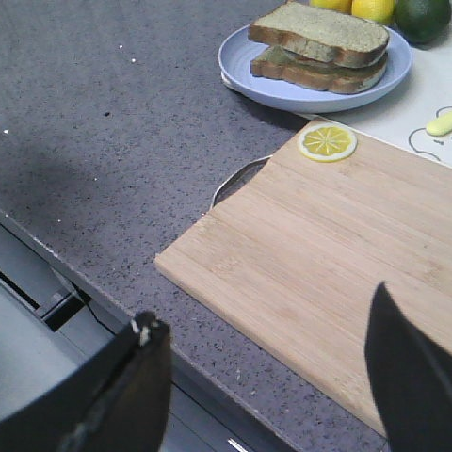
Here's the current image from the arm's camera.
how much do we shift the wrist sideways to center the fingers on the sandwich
It comes to 0.064 meters right.
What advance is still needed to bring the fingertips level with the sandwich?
0.424 meters.
